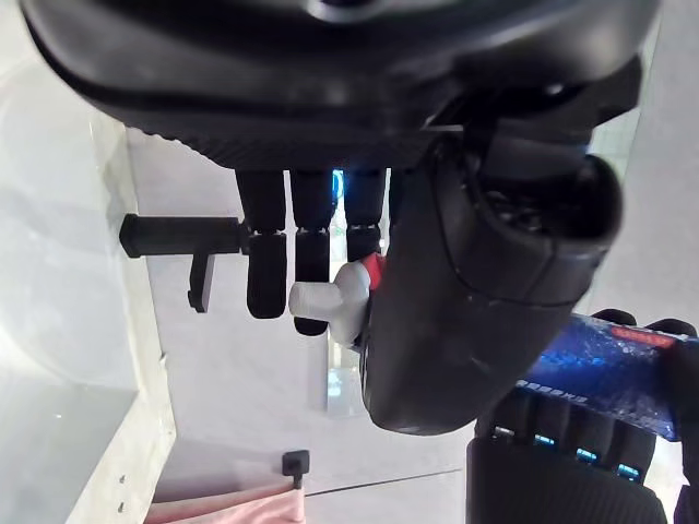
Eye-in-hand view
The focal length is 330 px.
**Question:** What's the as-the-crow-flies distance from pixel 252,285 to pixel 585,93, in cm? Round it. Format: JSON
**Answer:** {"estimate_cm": 15}

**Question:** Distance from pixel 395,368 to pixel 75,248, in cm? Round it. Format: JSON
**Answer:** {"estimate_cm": 49}

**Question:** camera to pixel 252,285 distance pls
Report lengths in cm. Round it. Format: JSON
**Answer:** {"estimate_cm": 16}

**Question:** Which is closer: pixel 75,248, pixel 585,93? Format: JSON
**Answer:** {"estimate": "pixel 585,93"}

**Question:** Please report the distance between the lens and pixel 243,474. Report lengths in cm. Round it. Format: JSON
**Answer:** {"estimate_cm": 71}

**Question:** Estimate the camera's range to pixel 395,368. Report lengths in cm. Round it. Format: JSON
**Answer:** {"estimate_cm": 7}

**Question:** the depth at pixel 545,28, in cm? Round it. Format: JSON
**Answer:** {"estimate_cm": 4}

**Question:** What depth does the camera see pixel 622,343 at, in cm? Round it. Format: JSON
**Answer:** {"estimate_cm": 13}

